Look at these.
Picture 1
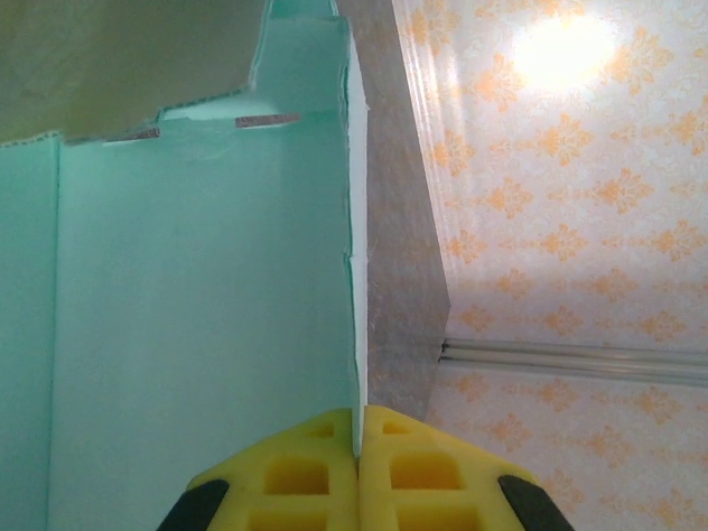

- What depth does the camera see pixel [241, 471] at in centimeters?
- The range from the camera to pixel [241, 471] is 6.6cm.
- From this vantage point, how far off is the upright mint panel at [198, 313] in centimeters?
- The upright mint panel at [198, 313] is at a depth of 13.1cm.
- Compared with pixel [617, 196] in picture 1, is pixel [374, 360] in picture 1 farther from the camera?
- no
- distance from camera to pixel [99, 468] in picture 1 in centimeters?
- Pixel [99, 468] in picture 1 sits 13.1cm from the camera.
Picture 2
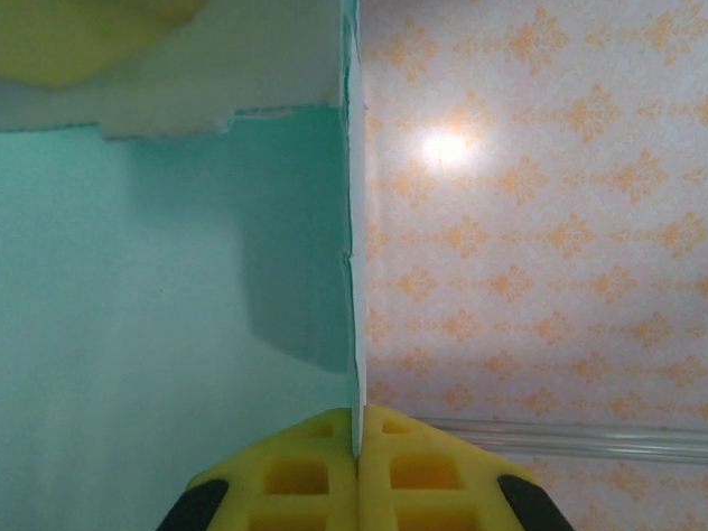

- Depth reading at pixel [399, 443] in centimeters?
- Seen from the camera, pixel [399, 443] lies at a depth of 7.4cm.
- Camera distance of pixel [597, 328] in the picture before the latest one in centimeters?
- Seen from the camera, pixel [597, 328] in the picture before the latest one lies at a depth of 62.8cm.
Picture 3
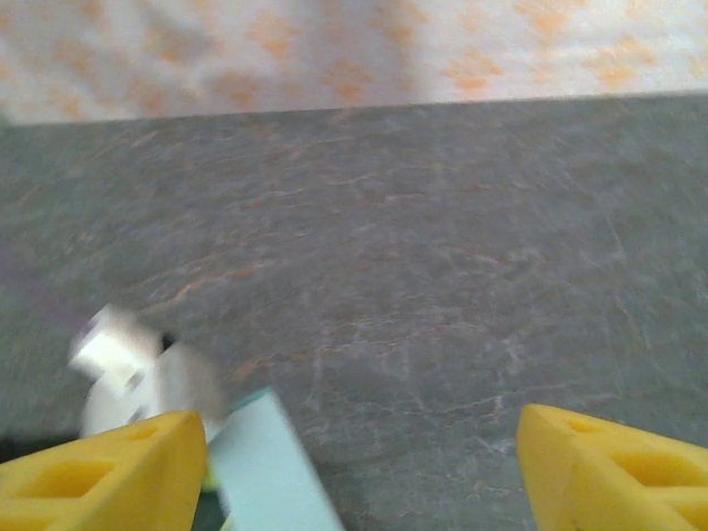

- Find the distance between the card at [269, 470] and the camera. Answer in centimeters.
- The range from the camera to the card at [269, 470] is 20.3cm.
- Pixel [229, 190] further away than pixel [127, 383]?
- yes
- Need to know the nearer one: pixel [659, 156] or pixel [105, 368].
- Of pixel [659, 156] and pixel [105, 368], nearest the camera position is pixel [105, 368].
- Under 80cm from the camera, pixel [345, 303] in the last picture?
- yes
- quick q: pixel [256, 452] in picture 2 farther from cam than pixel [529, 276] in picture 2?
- no
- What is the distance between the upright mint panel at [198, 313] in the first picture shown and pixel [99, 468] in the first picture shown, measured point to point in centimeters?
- The estimated distance from pixel [99, 468] in the first picture shown to the upright mint panel at [198, 313] in the first picture shown is 5.5cm.
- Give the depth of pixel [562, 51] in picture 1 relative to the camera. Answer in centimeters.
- The camera sees pixel [562, 51] in picture 1 at a depth of 42.0cm.
